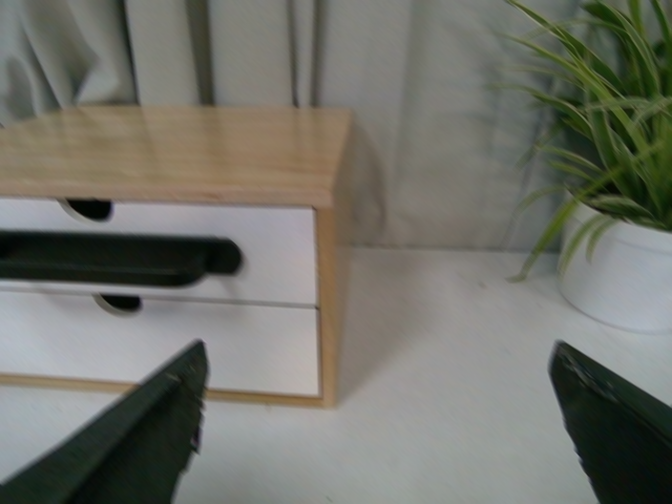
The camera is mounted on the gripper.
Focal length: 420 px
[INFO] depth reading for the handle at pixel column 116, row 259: 274 mm
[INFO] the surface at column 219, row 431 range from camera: 352 mm
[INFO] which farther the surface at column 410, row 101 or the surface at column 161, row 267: The surface at column 410, row 101
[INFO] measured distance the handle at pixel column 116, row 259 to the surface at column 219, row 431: 171 mm
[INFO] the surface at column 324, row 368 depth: 343 mm
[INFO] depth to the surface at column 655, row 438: 71 mm
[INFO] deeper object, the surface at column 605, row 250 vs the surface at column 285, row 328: The surface at column 605, row 250
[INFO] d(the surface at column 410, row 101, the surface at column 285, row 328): 331 mm
